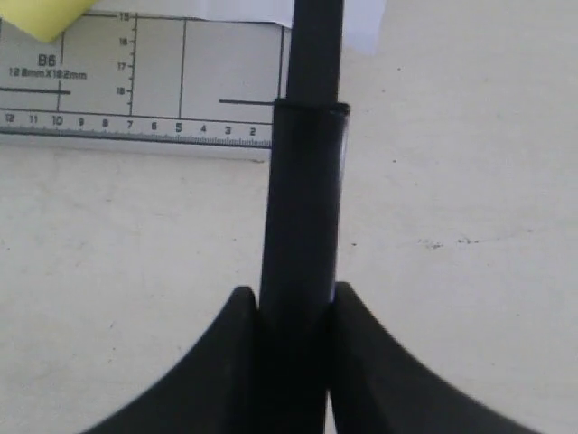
The surface at 191,38 has a depth from the camera of 18.0 cm.
The distance from the camera to the surface at 243,313 is 9.6 cm.
Between the surface at 228,113 and the surface at 297,276, the one that comes first in depth is the surface at 297,276.
